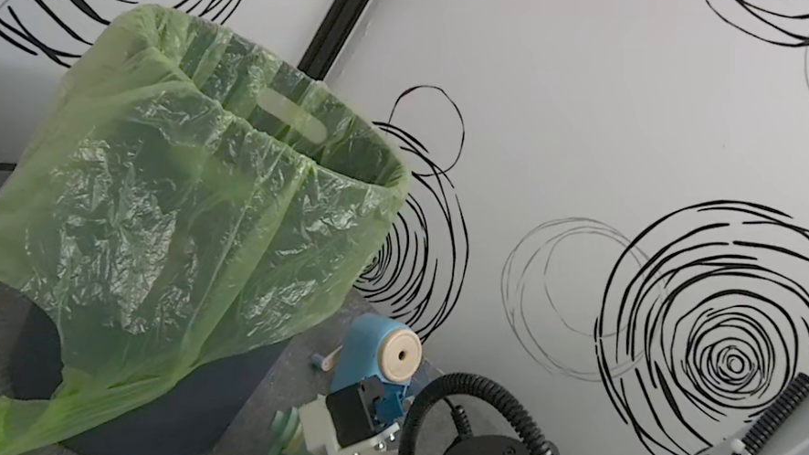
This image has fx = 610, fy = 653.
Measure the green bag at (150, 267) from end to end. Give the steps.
Real size ≈ 30.0 cm
Opposite edges: (24, 452), (289, 65)
Apparent size = sqrt((289 - 24)^2 + (452 - 65)^2) = 469 px
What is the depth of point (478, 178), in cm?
82.3
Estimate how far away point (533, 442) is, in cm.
29.7
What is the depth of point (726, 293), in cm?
71.4
